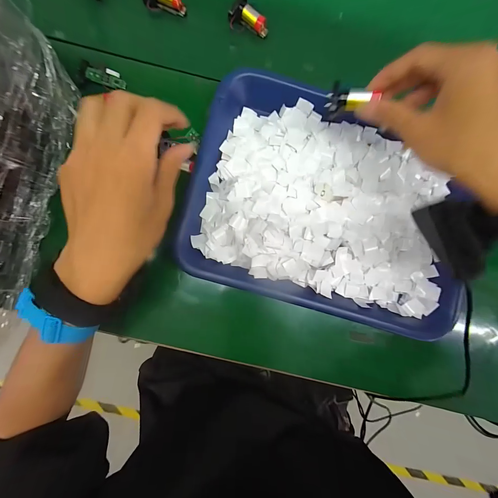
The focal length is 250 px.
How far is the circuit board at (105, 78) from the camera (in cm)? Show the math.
Edges: (85, 69), (126, 86)
Real size: about 5.5 cm
Apparent size = sqrt((126 - 85)^2 + (86 - 69)^2) = 44 px
Distance = focal length * real size / apparent size = 250 * 5.5 / 44 = 31.2 cm
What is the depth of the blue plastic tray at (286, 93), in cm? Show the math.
Edges: (185, 208), (463, 287)
Real size: about 34.6 cm
Apparent size = sqrt((463 - 185)^2 + (287 - 208)^2) = 289 px
Distance = focal length * real size / apparent size = 250 * 34.6 / 289 = 29.9 cm
